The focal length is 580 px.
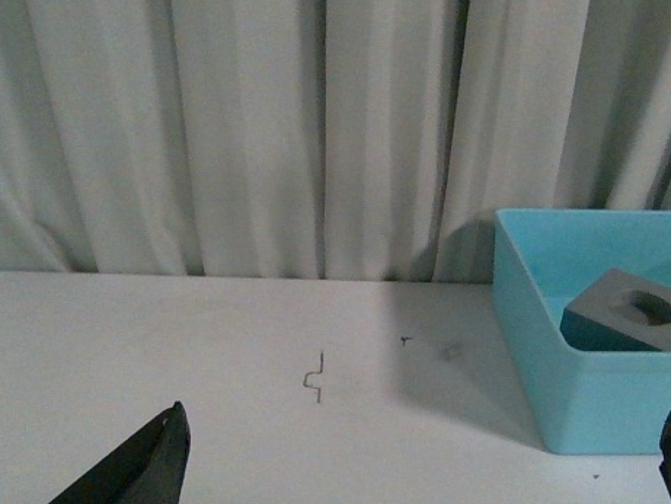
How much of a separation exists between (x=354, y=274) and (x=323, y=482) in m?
0.283

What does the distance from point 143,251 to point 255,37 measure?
264 millimetres

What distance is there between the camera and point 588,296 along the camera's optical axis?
460 millimetres

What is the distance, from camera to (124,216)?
0.622m

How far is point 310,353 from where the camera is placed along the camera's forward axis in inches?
21.22

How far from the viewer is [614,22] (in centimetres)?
51.1

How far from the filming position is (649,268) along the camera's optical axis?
0.598 metres

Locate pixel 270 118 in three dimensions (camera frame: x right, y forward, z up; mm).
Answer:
(-61, 559, 125)

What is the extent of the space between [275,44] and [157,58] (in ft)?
0.364

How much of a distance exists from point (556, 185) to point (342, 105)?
23.4 centimetres

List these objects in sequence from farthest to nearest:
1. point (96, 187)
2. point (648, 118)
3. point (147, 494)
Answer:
point (96, 187)
point (648, 118)
point (147, 494)

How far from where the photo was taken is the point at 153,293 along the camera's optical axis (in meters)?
0.630

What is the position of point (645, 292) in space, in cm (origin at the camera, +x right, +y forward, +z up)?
(25.4, 46.3, -3.3)

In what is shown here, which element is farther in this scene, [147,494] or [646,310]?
[646,310]

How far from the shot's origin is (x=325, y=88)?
1.792 ft

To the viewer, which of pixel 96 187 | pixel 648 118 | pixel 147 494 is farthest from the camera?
pixel 96 187

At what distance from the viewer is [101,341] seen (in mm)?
555

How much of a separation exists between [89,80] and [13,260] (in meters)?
0.248

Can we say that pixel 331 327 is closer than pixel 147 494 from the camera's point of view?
No

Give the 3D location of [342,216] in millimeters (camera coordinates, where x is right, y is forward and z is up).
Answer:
(8, 606, 36)

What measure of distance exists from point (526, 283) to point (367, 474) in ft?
0.660

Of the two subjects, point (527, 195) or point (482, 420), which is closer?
point (482, 420)

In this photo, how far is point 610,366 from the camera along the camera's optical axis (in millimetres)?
367
